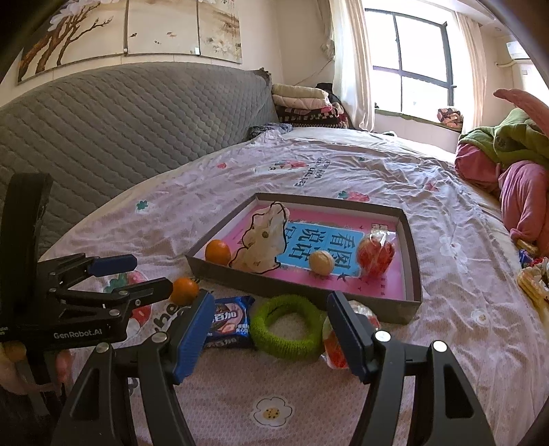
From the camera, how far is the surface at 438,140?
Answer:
The depth is 189.0 centimeters.
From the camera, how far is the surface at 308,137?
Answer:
The depth is 116.5 centimeters.
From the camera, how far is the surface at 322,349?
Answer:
The depth is 16.6 centimeters.
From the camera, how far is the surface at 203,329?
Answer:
The depth is 9.6 centimeters.
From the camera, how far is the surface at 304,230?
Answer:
The depth is 35.6 centimeters.
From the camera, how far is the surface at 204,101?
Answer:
The depth is 92.2 centimeters.
